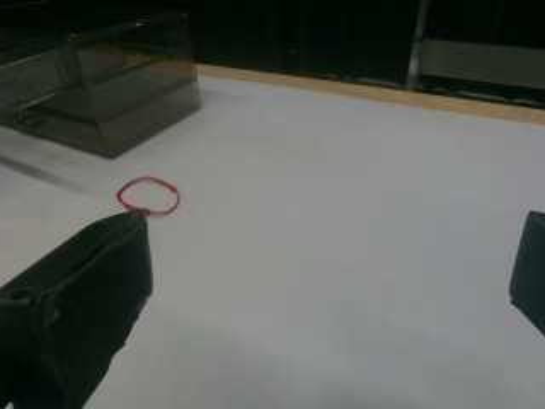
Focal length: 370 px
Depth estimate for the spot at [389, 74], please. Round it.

2.01 m.

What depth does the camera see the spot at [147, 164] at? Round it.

0.34 m.

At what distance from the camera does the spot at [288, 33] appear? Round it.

1.65 m.

